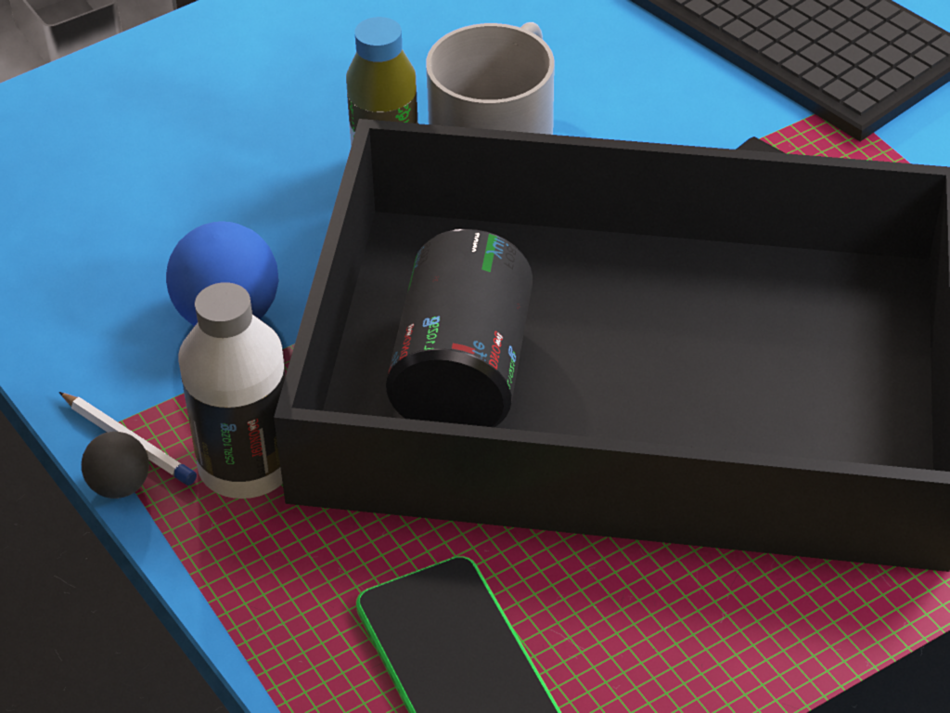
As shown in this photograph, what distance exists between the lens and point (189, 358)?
110.2cm

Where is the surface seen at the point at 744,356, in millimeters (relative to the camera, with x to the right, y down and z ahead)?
(166, 0, 1231)

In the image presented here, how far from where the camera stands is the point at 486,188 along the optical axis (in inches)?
51.14

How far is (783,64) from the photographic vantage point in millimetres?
1408

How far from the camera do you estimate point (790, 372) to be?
1.221 metres

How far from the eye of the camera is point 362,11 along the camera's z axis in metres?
1.486

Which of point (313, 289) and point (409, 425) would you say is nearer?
point (409, 425)

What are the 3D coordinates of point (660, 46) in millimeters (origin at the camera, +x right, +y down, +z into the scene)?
(135, -225, 1452)

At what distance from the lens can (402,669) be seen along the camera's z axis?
42.04 inches

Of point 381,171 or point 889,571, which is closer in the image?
point 889,571

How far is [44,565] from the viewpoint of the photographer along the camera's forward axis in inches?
77.11

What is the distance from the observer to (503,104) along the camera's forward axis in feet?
4.200

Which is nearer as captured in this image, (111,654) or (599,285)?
(599,285)

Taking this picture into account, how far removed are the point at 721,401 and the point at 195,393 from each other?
320mm

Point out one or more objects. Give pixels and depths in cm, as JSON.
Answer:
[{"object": "pencil", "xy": [115, 426], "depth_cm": 119.1}]

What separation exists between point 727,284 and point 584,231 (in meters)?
0.103

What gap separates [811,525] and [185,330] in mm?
414

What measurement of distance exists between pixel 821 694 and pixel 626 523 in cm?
14.6
